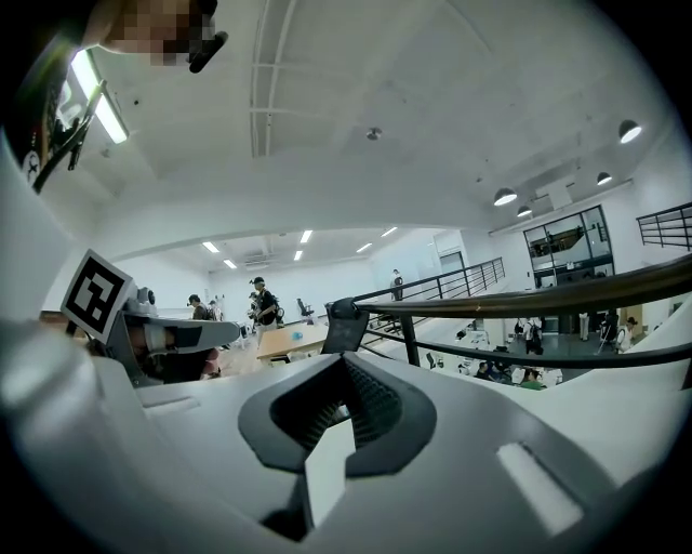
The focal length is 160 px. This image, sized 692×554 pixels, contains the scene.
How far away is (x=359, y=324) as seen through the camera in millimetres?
1001

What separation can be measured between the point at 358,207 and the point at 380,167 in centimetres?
58.6

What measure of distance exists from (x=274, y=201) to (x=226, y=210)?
443mm

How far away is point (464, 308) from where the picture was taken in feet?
1.674

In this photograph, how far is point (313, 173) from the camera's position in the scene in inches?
57.03

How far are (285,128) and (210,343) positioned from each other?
1730 mm

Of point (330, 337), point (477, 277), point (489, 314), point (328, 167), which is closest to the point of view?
point (489, 314)

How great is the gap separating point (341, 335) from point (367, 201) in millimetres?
1383

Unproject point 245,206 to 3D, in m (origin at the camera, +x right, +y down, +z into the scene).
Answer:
(-0.927, -0.619, 1.264)

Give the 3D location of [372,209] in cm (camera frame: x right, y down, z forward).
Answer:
(26.0, -72.3, 172.0)

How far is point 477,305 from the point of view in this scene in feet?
1.534

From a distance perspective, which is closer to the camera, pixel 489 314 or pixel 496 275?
pixel 489 314

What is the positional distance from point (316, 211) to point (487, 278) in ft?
10.622

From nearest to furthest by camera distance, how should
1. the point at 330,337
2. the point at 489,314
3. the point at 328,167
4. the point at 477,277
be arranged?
the point at 489,314, the point at 330,337, the point at 328,167, the point at 477,277

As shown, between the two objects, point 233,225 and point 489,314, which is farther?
point 233,225

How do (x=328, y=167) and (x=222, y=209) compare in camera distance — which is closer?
(x=222, y=209)

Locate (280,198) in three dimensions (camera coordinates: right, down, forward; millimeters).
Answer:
(-635, -709, 1370)

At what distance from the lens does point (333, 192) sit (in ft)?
5.060

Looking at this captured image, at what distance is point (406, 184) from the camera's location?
71.81 inches

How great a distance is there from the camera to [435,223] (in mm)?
2088

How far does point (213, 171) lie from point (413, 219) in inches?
89.54

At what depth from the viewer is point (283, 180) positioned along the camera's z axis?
1362 mm

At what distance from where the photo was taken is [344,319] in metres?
1.134
